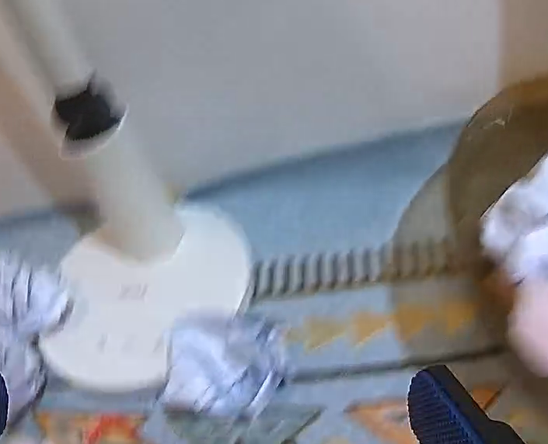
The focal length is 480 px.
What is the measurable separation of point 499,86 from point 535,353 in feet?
0.72

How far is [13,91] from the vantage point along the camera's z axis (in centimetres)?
30.5

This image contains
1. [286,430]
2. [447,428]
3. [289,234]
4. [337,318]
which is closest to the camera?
[447,428]

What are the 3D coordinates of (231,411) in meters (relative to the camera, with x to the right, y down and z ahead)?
(-0.021, 0.104, 0.245)

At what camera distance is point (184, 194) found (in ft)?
1.27

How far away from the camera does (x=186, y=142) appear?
0.35 m

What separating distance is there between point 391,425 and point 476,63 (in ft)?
0.83

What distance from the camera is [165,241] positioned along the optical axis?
332 millimetres

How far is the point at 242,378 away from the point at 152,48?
21.7cm

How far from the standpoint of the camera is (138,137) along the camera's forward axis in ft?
1.13

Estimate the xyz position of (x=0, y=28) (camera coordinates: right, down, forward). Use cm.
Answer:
(-18.5, -13.6, 26.7)

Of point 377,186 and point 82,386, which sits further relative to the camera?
point 377,186

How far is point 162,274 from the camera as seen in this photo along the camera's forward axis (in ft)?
1.08

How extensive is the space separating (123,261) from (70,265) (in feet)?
0.16

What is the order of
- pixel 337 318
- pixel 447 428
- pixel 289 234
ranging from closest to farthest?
pixel 447 428 → pixel 337 318 → pixel 289 234

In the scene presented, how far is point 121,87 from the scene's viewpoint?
31.4 centimetres

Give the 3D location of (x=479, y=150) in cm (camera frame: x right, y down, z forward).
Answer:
(13.3, -4.4, 28.2)

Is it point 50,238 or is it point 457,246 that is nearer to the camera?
point 457,246

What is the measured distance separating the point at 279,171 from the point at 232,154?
41 mm

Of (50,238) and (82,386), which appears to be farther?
(50,238)

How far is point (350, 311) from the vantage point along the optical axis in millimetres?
295

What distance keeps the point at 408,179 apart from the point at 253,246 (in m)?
0.13

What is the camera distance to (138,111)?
33.0 centimetres
